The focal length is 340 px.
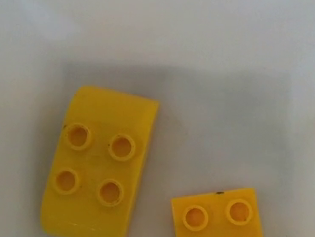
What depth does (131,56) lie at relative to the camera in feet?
0.486

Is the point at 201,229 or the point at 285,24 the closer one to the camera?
the point at 201,229

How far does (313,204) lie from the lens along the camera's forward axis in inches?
5.28

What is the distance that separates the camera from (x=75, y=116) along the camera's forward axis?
0.396ft

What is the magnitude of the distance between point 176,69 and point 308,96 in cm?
5.6

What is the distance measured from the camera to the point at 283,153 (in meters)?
0.138

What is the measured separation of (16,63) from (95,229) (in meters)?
0.083

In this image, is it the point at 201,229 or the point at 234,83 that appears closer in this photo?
the point at 201,229

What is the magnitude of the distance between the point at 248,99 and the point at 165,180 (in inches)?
1.91

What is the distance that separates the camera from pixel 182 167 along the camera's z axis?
138mm

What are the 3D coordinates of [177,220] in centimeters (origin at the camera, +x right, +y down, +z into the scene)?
(0.8, 3.9, 12.7)

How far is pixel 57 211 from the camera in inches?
4.53

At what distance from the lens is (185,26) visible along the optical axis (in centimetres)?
15.1

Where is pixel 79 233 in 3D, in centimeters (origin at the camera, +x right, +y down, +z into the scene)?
(-2.8, 4.1, 11.6)

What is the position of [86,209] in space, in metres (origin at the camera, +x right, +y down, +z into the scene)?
(-0.025, 0.032, 0.115)

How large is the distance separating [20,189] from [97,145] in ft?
0.154

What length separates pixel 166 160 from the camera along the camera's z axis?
0.456ft

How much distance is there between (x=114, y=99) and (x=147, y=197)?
4.3 cm

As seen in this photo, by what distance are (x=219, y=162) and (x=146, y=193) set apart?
33 millimetres

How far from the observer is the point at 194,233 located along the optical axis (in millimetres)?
124

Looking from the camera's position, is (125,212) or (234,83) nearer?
(125,212)
